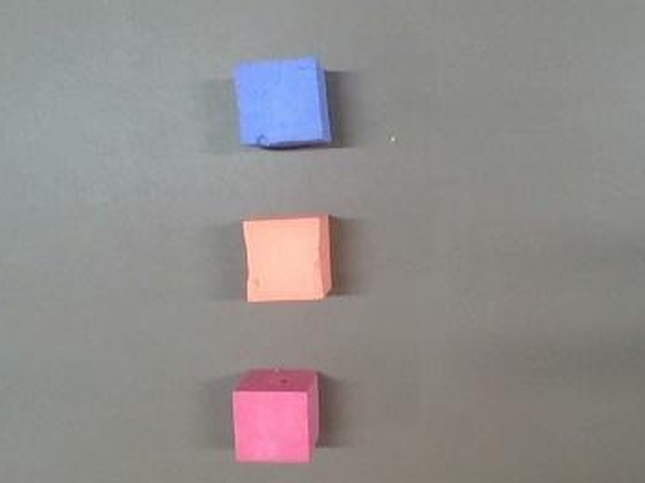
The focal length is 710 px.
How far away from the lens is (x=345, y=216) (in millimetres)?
594

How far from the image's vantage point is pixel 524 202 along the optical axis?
573mm

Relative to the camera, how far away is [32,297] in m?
0.633

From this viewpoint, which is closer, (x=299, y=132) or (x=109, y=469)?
(x=299, y=132)

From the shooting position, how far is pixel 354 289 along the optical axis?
1.963 feet

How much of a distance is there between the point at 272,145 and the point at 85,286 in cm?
21.3

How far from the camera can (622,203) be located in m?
0.564

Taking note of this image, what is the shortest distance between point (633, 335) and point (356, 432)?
25.1 cm

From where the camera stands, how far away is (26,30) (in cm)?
61.0

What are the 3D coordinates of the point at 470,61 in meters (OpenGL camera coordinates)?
(0.118, 0.143, -0.569)

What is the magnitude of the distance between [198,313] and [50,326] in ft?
0.429

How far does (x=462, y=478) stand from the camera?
1.975 feet

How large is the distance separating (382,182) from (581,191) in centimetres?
16.3

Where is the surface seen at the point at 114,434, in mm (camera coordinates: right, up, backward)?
(-183, -172, -636)

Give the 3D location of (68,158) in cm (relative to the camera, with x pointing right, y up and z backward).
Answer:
(-20.8, 6.8, -61.7)

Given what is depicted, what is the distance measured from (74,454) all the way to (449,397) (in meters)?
0.338

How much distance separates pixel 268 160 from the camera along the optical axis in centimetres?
59.7

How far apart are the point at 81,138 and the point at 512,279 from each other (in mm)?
375

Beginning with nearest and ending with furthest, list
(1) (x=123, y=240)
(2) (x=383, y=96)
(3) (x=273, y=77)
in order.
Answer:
(3) (x=273, y=77) → (2) (x=383, y=96) → (1) (x=123, y=240)

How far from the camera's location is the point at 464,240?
1.912 feet

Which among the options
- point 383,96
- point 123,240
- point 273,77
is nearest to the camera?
point 273,77

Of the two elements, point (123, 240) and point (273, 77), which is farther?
point (123, 240)
